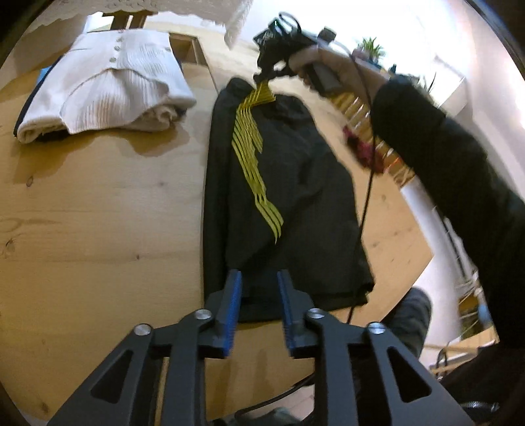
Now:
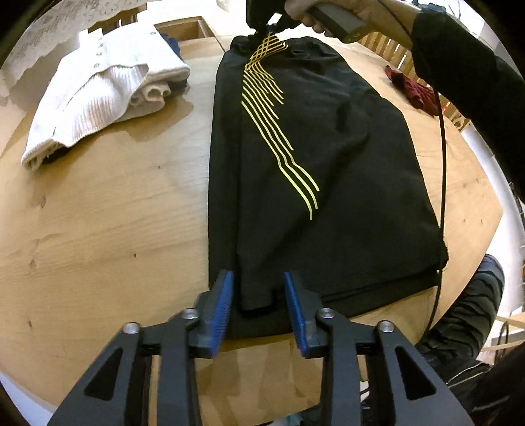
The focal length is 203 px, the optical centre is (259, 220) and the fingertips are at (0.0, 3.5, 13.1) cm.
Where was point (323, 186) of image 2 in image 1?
[286, 221]
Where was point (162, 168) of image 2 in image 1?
[162, 186]
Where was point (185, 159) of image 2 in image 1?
[182, 183]
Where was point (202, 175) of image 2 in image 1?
[196, 200]
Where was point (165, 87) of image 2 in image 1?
[173, 112]
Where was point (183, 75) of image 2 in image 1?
[189, 105]
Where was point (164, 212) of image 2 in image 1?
[163, 224]
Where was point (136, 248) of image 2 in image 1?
[135, 252]
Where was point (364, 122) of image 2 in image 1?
[320, 178]
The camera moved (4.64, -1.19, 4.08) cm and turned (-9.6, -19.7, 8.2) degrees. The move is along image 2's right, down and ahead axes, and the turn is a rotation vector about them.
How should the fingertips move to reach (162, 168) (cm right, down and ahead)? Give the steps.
Same point in image 1: (162, 186)
Lens distortion: large, but it mostly cancels out here
Corrected for the turn = (162, 186) rotated by (9.6, 19.7, -8.2) degrees = (230, 164)
Parallax in x = 230 - 162 = 68 px
Pixels from centre = 230 - 259 = -29 px
Depth = (focal length * move right - pixels from centre * move ahead) / parallax = (203 * 4.64 - (-29) * 4.08) / 68 = (941.92 - (-118.32)) / 68 = 1060.24 / 68 = 15.6 cm
Right of the camera ≈ -8.3 cm
Down from the camera ≈ -4.5 cm
Offset = (right, down, depth) - fingertips = (-8.3, -4.5, 15.6) - (0.0, 3.5, 13.1) = (-8.3, -8.0, 2.5) cm
Would closing now pinch that exact spot? no
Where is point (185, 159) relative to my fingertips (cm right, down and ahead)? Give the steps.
Same point in image 1: (182, 183)
Lens distortion: small
Corrected for the turn = (182, 183) rotated by (9.6, 19.7, -8.2) degrees = (247, 157)
Parallax in x = 247 - 185 = 62 px
Pixels from centre = 247 - 259 = -12 px
Depth = (focal length * move right - pixels from centre * move ahead) / parallax = (203 * 4.64 - (-12) * 4.08) / 62 = (941.92 - (-48.96)) / 62 = 990.88 / 62 = 16.0 cm
Right of the camera ≈ -6.3 cm
Down from the camera ≈ -5.3 cm
Offset = (right, down, depth) - fingertips = (-6.3, -5.3, 16.0) - (0.0, 3.5, 13.1) = (-6.3, -8.8, 2.9) cm
Would closing now pinch that exact spot? no
